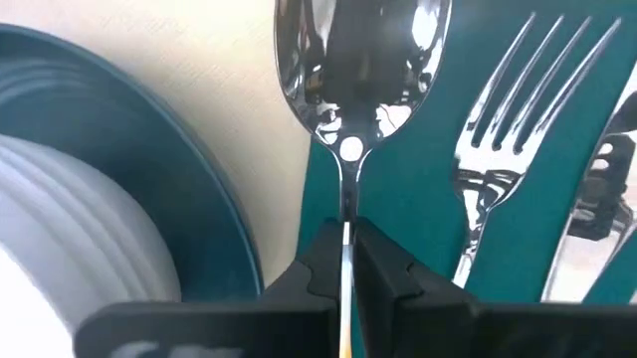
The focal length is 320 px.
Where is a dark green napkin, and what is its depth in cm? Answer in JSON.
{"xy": [410, 203], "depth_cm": 12.6}
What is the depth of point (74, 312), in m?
0.078
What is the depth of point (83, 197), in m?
0.104
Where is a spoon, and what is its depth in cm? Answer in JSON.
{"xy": [359, 46], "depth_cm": 9.3}
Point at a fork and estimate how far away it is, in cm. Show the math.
Location: (492, 162)
Edge pixels: (470, 111), (536, 151)
Size in the image = √((536 − 470)² + (151 − 111)²) = 77 px
Physical size ≈ 2.7 cm
Distance from the camera = focal length × physical size ÷ size in the image = 320 × 2.7 ÷ 77 = 11.2 cm
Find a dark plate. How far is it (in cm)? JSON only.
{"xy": [76, 107], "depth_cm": 13.7}
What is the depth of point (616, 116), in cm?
10.2
